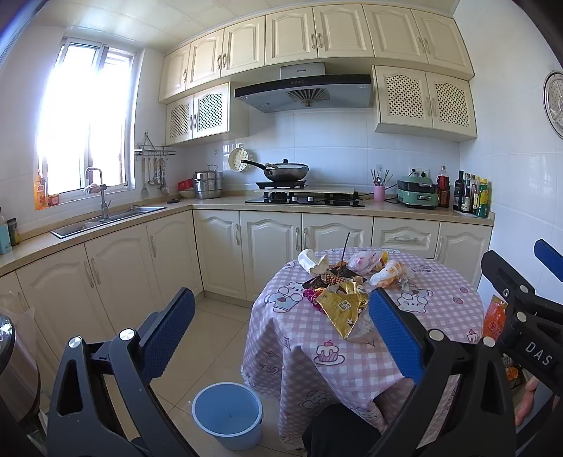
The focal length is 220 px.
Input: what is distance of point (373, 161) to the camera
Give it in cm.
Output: 153
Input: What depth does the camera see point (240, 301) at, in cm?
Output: 157
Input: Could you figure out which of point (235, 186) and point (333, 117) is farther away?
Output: point (235, 186)
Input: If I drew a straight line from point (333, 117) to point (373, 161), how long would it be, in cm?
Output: 47
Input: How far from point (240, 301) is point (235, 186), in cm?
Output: 104
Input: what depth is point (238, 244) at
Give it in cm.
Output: 144
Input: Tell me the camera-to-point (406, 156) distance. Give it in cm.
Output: 143
